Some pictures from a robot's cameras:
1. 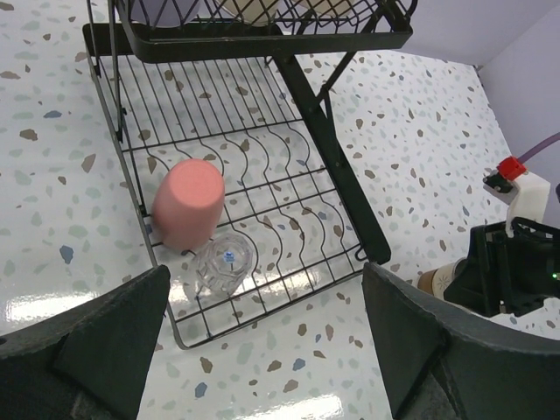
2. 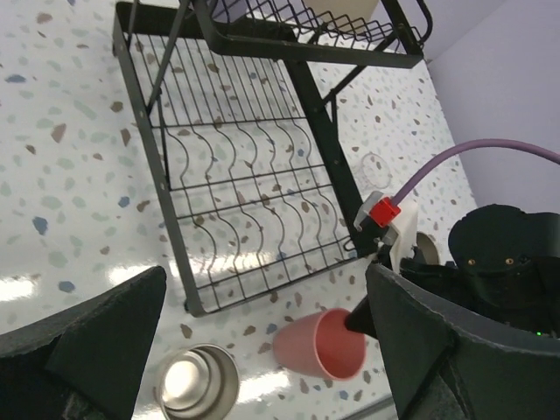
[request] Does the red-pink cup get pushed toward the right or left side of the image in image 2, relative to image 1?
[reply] Right.
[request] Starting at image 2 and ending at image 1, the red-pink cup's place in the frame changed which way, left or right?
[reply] Left.
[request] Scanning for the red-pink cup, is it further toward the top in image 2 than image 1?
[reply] No.
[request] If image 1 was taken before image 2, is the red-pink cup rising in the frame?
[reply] No.
